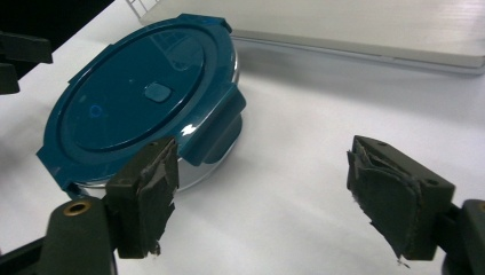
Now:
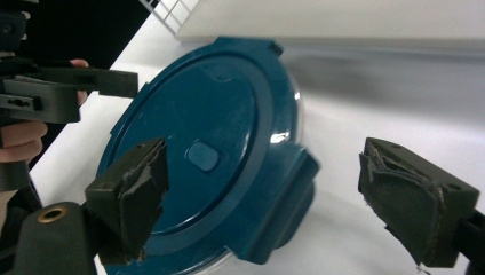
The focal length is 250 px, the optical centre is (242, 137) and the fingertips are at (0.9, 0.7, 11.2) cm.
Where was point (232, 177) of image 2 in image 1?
[179, 103]
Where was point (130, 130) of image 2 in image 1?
[92, 77]
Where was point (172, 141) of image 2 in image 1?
[132, 83]
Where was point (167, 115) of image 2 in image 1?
[129, 66]
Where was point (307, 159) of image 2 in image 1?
[236, 94]
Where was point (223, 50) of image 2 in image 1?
[183, 23]
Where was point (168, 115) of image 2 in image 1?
[130, 66]
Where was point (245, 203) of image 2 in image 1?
[187, 119]
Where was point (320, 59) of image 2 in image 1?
[264, 51]
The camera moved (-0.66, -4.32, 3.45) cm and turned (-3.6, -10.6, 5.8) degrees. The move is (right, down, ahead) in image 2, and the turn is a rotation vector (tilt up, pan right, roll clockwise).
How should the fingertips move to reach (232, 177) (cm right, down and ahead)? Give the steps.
Same point in image 1: (179, 103)
Lens distortion: small
Corrected for the turn = (179, 103) rotated by (3.6, 10.6, -5.8) degrees = (222, 92)
Disparity in y = 92 − 177 = -85 px
Pixels from centre = 92 − 137 = -45 px
Depth = (focal length × move down − pixels from centre × move ahead) / disparity = (250 × (-4.32) − (-45) × 3.45) / (-85) = (-1080 − (-155.25)) / (-85) = -924.75 / (-85) = 10.9 cm
Right of the camera = (x − centre x) × depth / focal length = (232 − 242) × 10.9 / 250 = -0.4 cm
Down from the camera = (y − centre y) × depth / focal length = (177 − 137) × 10.9 / 250 = 1.7 cm
From the fingertips = (right, down, depth) − fingertips = (-0.4, 1.7, 10.9) − (0.9, 0.7, 11.2) = (-1.3, 1.0, -0.3) cm
Between the fingers? yes
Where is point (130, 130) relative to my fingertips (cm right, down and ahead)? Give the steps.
Same point in image 1: (92, 77)
Lens distortion: small
Corrected for the turn = (92, 77) rotated by (3.6, 10.6, -5.8) degrees = (142, 78)
Disparity in y = 78 − 130 = -52 px
Pixels from centre = 78 − 137 = -59 px
Depth = (focal length × move down − pixels from centre × move ahead) / disparity = (250 × (-4.32) − (-59) × 3.45) / (-52) = (-1080 − (-203.55)) / (-52) = -876.45 / (-52) = 16.9 cm
Right of the camera = (x − centre x) × depth / focal length = (130 − 242) × 16.9 / 250 = -7.6 cm
Down from the camera = (y − centre y) × depth / focal length = (130 − 137) × 16.9 / 250 = -0.5 cm
From the fingertips = (right, down, depth) − fingertips = (-7.6, -0.5, 16.9) − (0.9, 0.7, 11.2) = (-8.5, -1.2, 5.7) cm
Between the fingers? no
